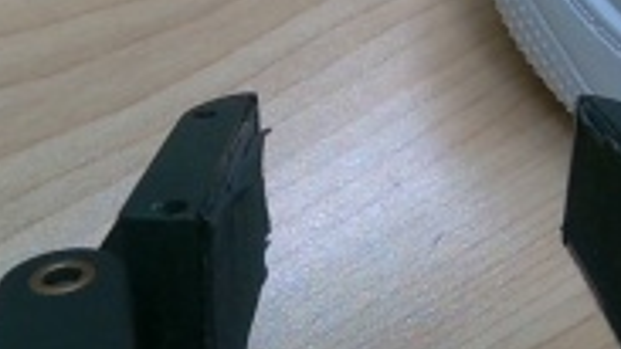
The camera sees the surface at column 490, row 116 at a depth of 167 millimeters.
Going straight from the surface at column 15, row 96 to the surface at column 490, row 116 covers 102 millimeters.
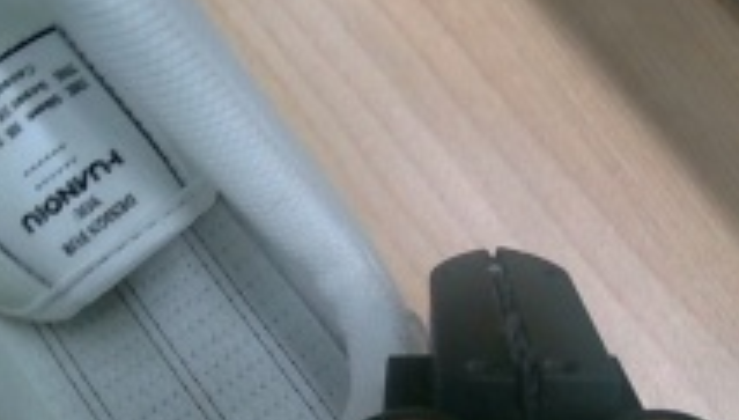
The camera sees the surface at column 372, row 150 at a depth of 198 millimeters.
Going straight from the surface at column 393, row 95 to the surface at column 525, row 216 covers 47 millimeters.
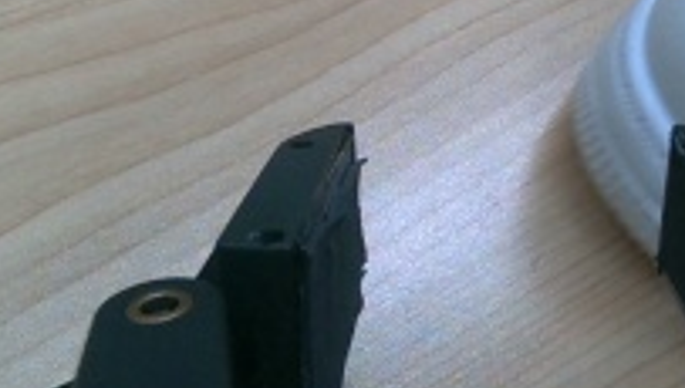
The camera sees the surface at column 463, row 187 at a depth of 151 millimeters.
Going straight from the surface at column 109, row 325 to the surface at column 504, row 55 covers 120 millimeters.
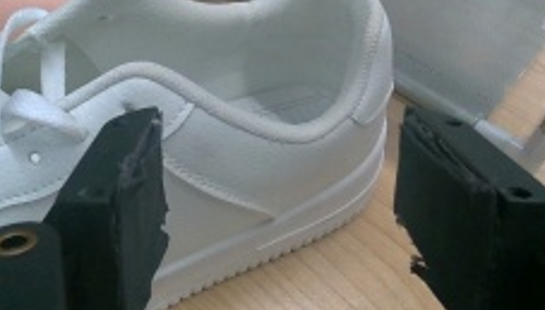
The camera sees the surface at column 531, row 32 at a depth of 332 millimeters.
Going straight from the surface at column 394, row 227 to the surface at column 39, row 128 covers 160 millimeters.
